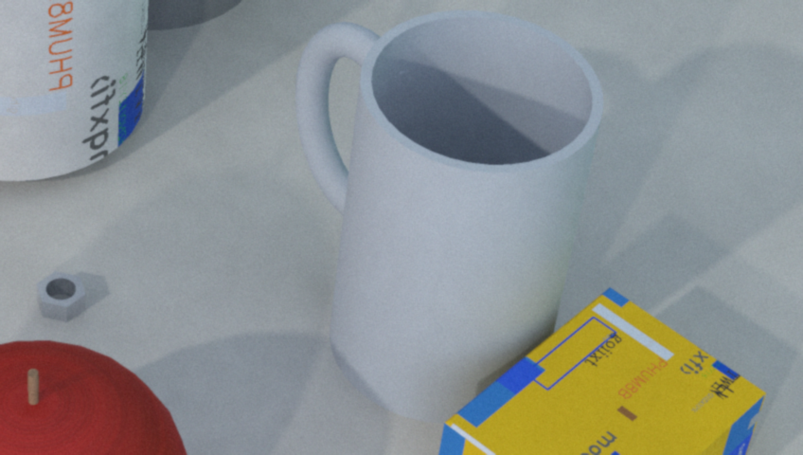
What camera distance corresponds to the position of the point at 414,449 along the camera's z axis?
64.8cm

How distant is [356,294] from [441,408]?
1.65 inches

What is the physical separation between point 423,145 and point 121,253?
100 mm

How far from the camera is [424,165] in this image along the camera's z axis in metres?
0.59

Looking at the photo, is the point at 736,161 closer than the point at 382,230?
No

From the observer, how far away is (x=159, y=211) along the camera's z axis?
0.70 meters

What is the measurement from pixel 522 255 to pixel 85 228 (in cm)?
15.3

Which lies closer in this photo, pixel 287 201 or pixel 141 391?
pixel 141 391

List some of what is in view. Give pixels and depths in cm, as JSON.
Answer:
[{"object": "nut", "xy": [58, 287], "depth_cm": 67.4}]

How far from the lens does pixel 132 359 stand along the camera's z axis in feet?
2.17

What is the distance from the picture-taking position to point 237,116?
74.0 cm

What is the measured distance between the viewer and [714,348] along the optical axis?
68.9 centimetres

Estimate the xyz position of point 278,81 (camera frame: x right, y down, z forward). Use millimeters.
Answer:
(-40, -48, 755)

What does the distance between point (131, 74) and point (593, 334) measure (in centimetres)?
16.7

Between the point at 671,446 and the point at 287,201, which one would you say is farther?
the point at 287,201

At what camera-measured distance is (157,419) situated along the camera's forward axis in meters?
0.57

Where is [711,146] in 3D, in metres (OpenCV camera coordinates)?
(0.102, -0.027, 0.754)

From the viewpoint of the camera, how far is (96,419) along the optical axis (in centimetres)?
55.2
